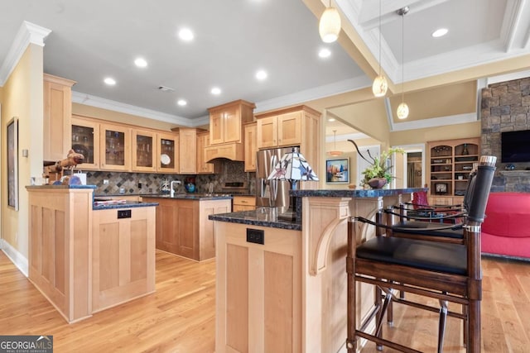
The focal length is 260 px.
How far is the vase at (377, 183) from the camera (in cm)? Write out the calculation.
Edges: (367, 183), (387, 182)
Physical span ≈ 14.1 cm
Apparent span = sqrt((387 - 367)^2 + (183 - 182)^2) = 20 px
Distance = focal length * physical span / apparent span = 260 * 14.1 / 20 = 183.3 cm
